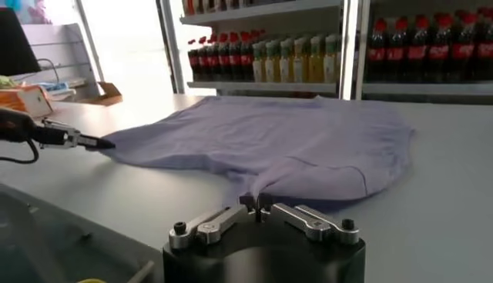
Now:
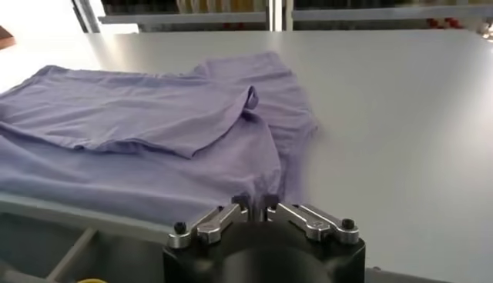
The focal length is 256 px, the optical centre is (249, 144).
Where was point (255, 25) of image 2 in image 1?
[325, 94]
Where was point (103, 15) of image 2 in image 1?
[191, 81]
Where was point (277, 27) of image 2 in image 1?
[345, 97]
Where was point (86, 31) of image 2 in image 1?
[176, 92]
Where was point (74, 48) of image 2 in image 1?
[167, 104]
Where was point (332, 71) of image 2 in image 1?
[412, 141]
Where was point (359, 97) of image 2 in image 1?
[447, 171]
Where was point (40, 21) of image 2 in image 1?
[142, 84]
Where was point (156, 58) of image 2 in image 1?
[234, 117]
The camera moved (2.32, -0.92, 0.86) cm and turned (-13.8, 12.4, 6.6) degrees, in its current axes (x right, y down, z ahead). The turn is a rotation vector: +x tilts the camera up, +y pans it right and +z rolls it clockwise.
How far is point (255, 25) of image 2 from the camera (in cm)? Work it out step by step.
Same point in image 1: (325, 94)
Lens distortion: small
Without the rotation = (325, 94) rotated by (13.8, -12.4, -6.6) degrees = (261, 23)
Disparity in x = 261 - 255 = 6 px, too small to triangulate
Depth by eye ≈ 129.2 cm
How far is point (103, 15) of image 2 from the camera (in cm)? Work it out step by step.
Same point in image 1: (191, 81)
Lens distortion: small
Without the rotation = (191, 81) rotated by (13.8, -12.4, -6.6) degrees = (107, 13)
Disparity in x = 107 - 103 = 4 px, too small to triangulate
Depth by eye ≈ 129.9 cm
